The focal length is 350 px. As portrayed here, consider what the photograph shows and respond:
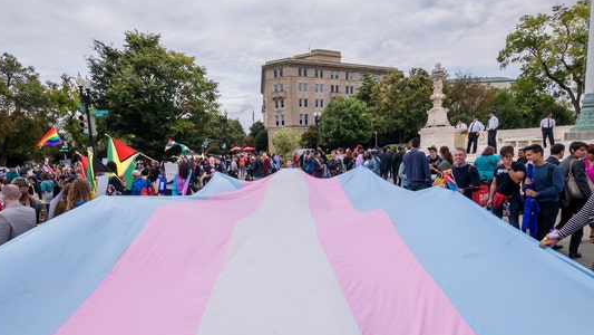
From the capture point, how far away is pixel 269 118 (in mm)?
70636

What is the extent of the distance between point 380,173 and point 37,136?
37.9m

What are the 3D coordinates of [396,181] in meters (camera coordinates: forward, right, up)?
(14.59, 3.76, -0.59)

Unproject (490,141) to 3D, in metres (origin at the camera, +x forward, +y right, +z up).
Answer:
(17.73, 8.79, 1.17)

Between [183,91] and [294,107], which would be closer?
[183,91]

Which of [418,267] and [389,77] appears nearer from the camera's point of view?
[418,267]

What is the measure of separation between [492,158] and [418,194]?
450 centimetres

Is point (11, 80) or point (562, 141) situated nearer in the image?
point (562, 141)

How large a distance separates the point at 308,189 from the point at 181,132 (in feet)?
66.6

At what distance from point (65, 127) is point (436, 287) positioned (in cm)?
4201

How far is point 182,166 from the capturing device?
9984 mm

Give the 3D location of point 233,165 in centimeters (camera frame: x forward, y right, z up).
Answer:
(2242, -432, 7)

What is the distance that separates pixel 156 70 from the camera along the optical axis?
23.9 metres

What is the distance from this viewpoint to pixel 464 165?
720 cm

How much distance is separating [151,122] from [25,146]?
2352 cm

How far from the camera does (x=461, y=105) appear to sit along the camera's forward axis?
45.1 m

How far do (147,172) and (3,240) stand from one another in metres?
11.1

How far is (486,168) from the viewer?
26.8 feet

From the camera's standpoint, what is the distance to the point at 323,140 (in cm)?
4984

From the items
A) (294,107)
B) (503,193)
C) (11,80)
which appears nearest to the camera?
(503,193)

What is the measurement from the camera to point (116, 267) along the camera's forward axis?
276 cm

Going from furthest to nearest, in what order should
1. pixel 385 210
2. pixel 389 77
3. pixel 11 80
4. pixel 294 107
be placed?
pixel 294 107
pixel 389 77
pixel 11 80
pixel 385 210

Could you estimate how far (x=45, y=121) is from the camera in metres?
35.4
